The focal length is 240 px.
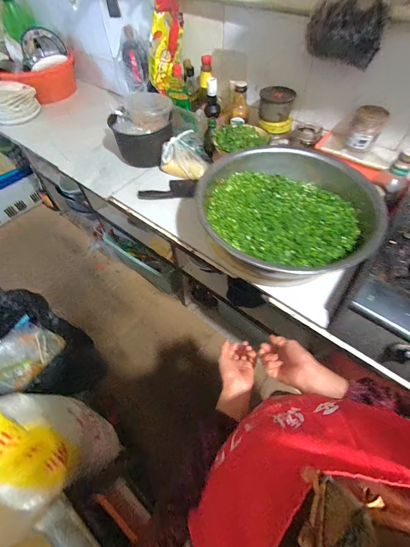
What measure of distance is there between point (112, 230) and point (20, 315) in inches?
23.66

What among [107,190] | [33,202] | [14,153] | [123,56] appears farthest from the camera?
[33,202]

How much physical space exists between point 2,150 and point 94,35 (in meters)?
0.90

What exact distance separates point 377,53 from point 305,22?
22.7 centimetres

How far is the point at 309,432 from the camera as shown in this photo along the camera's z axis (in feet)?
0.85

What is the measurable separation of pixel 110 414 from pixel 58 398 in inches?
11.27

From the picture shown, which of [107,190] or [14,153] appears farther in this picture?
[14,153]

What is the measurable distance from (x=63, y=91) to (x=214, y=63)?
86.6 centimetres

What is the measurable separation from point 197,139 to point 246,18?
35.5 cm

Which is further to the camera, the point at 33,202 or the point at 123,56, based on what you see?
the point at 33,202

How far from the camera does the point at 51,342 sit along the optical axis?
98.7 cm

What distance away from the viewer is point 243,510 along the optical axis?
201 mm

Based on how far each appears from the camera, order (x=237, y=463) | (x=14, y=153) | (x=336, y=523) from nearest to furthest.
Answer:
(x=336, y=523)
(x=237, y=463)
(x=14, y=153)

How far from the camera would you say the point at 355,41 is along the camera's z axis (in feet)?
2.03

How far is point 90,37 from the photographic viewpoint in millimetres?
1066

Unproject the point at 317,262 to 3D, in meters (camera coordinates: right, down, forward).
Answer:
(0.259, -0.026, 0.541)

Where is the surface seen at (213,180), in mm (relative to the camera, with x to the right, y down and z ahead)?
(23, -263, 663)

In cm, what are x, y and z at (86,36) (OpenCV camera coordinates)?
(-53.7, -107.0, 106.5)

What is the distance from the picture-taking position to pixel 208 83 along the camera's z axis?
740 millimetres

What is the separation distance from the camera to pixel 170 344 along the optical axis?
1.30 metres

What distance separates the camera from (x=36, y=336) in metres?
0.95

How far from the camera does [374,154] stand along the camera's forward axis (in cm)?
63.9

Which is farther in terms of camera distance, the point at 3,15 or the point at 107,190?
the point at 3,15
